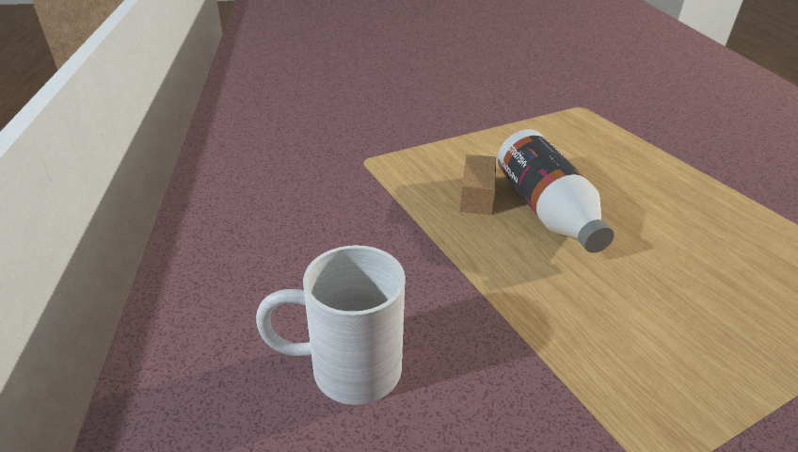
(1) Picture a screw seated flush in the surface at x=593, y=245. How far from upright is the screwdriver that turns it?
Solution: ~90°
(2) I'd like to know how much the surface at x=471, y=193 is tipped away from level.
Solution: ~90°
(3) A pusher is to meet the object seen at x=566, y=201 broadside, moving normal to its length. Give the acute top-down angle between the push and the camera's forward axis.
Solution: ~75°
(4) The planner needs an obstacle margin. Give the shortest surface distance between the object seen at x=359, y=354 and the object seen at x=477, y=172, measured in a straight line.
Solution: ~198 mm
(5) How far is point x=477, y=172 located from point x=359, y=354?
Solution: ~295 mm
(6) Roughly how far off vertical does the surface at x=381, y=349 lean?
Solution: ~0°
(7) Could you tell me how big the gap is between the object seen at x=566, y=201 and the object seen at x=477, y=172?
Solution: ~4 mm
